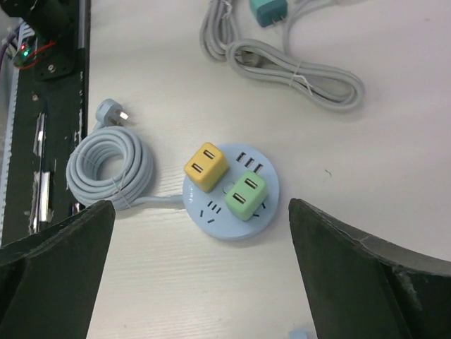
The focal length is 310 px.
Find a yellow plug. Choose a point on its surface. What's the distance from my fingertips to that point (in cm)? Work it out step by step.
Where the fingertips would meet: at (199, 205), depth ≈ 15.0 cm
Yellow plug: at (207, 166), depth ≈ 30.3 cm
Ahead = object depth − fingertip depth = 30.3 − 15.0 = 15.3 cm
Right of the fingertips ≈ 0.6 cm
Down from the fingertips ≈ -2.1 cm
Straight-line distance = √(ahead² + right² + down²) = √(15.3² + 0.6² + (-2.1)²) = 15.5 cm
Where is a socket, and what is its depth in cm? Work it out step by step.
Position in the image: (220, 224)
Edge pixels: (198, 227), (269, 161)
Apparent size = √((269 − 198)² + (227 − 161)²) = 97 px
True size ≈ 10.6 cm
Distance from the camera = focal length × true size ÷ apparent size = 310 × 10.6 ÷ 97 = 33.9 cm
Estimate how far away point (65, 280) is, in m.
0.098
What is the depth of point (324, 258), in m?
0.105
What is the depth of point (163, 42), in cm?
46.3
